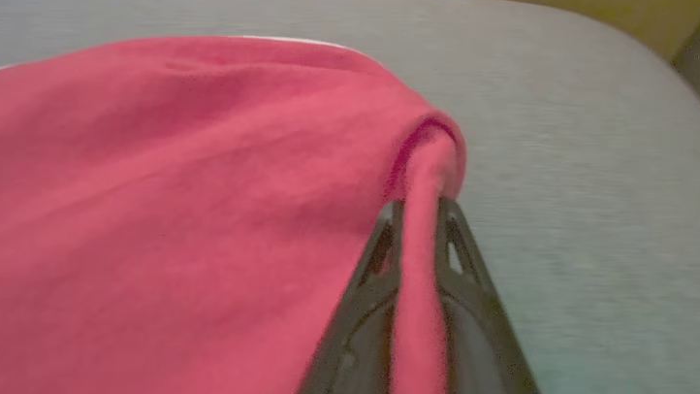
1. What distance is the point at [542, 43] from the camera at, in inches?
That's 10.6in.
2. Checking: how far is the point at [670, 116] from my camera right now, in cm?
It's roughly 24.0cm from the lens.
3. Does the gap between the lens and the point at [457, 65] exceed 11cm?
Yes.
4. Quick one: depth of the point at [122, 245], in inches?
I'd estimate 5.8in.
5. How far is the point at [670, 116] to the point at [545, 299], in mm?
Straight line: 154mm.
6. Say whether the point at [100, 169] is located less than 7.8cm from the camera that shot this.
No.
